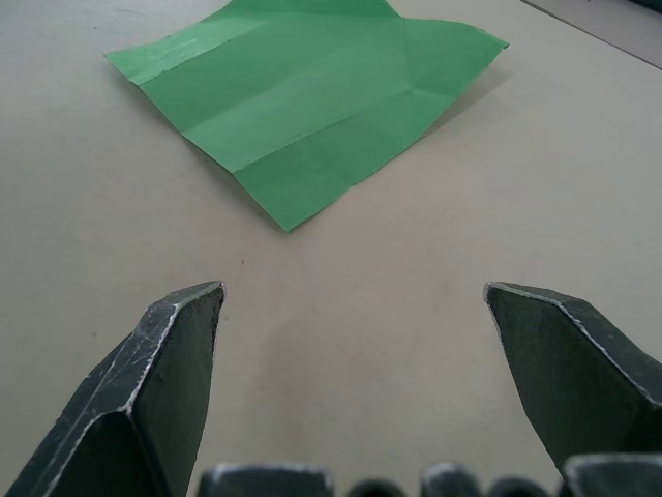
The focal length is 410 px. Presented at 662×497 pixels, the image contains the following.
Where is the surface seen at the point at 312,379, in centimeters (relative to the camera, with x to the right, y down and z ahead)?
(-0.6, 4.3, 12.9)

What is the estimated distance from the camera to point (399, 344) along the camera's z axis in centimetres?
13.6

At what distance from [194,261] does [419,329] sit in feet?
0.282

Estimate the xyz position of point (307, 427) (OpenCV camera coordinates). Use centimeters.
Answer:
(-0.7, 5.4, 12.0)

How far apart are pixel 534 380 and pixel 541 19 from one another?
28.2cm

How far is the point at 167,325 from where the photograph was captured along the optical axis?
70 mm

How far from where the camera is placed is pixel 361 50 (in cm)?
22.8

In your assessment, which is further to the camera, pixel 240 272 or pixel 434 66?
pixel 434 66

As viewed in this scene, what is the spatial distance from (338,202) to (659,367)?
12.5 centimetres

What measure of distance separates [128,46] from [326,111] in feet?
0.428

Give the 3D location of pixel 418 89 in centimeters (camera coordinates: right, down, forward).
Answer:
(4.6, -8.1, 21.0)

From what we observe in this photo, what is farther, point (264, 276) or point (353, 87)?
point (353, 87)

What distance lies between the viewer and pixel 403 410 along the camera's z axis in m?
0.123

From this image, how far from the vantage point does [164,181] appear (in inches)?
6.87

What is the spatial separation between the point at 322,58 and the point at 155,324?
19.4 centimetres

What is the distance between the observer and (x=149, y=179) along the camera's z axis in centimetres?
17.5

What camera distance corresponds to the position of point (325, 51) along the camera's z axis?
0.227 metres

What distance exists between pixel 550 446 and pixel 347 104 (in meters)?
0.171

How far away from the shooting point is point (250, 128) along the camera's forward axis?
0.621 ft

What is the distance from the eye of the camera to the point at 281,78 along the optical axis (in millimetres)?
212
